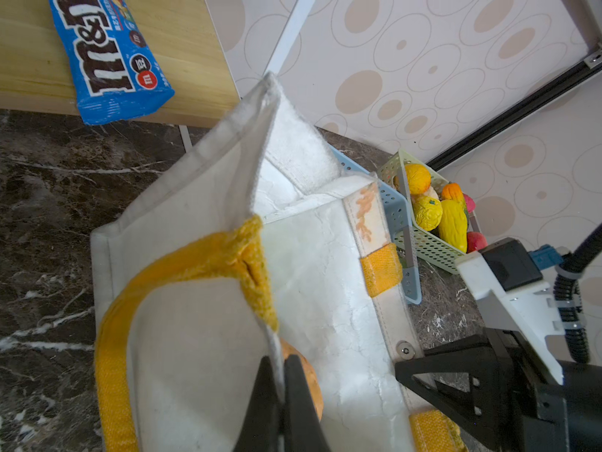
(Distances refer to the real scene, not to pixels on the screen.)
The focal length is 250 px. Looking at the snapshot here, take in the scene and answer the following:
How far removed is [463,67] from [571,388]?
23.89 inches

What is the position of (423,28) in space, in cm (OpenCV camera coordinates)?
(22.4, -34.2, 48.8)

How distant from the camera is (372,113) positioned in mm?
647

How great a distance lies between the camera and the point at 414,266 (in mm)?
458

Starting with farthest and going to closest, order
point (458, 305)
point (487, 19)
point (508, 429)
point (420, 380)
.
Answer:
point (458, 305)
point (487, 19)
point (420, 380)
point (508, 429)

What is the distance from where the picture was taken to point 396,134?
73.4 centimetres

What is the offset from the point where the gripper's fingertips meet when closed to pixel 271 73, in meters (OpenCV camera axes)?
(-0.004, -0.113, 0.015)

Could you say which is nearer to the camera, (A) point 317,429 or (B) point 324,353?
(A) point 317,429

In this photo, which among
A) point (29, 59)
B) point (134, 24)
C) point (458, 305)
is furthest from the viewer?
point (458, 305)

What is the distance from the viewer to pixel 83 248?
254 millimetres

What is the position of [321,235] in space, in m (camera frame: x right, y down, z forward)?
(0.017, 0.008, 0.233)

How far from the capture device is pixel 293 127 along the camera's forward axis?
0.14 m

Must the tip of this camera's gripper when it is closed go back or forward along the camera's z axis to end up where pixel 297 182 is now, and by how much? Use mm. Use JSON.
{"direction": "forward", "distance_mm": 82}

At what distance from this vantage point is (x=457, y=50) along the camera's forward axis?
1.783 feet

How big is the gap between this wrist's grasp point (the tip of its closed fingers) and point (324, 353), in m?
0.18

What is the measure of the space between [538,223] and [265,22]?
0.77m

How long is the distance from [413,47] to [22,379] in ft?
2.37

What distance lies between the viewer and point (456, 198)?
647mm

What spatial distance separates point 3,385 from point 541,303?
1.394 feet

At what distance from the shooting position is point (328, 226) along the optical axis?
229 mm

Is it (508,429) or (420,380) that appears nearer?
(508,429)

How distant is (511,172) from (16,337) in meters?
1.01

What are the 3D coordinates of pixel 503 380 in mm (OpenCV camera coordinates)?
(146, 105, 196)

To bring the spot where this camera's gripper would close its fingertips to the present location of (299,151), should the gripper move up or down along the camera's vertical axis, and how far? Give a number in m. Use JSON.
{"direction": "up", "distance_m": 0.094}

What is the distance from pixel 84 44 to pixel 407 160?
624 millimetres

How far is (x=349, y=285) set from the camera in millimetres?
242

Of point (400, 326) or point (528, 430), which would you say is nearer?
point (528, 430)
